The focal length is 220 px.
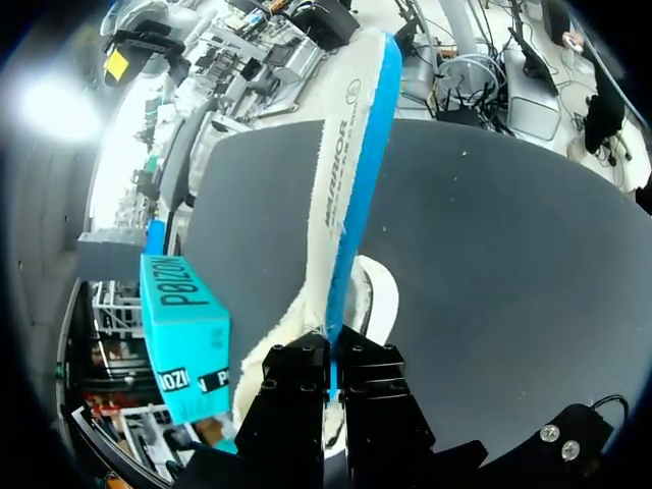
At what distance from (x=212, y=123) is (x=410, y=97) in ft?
3.536

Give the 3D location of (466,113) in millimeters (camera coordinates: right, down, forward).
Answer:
(582, -591, 658)

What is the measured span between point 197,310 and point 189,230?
0.358 meters

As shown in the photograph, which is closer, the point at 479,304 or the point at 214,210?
the point at 479,304

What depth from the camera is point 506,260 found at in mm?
133

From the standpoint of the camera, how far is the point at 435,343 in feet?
0.532

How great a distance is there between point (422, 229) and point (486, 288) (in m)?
0.078

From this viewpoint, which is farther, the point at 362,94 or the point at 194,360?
the point at 194,360

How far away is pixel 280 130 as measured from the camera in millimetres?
331

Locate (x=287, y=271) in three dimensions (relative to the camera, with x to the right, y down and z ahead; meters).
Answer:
(-0.057, 0.028, 0.277)

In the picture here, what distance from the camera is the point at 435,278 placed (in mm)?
170

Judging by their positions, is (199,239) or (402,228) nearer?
(402,228)

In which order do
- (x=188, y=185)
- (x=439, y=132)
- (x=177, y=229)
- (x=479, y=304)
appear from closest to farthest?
(x=479, y=304) < (x=439, y=132) < (x=188, y=185) < (x=177, y=229)

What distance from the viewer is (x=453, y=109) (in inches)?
27.43

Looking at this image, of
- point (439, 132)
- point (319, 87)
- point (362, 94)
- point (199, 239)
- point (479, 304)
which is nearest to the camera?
point (362, 94)

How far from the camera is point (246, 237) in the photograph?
1.143 feet

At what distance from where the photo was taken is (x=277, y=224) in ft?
0.983

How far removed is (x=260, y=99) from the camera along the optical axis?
1789mm

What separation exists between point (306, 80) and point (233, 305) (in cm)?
187.1

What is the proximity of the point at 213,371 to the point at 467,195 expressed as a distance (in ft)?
1.626

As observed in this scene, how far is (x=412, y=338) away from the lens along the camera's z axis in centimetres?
17.5

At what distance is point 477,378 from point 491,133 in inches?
8.89

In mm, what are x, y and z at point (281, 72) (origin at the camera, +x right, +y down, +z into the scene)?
(-419, -1485, 1315)
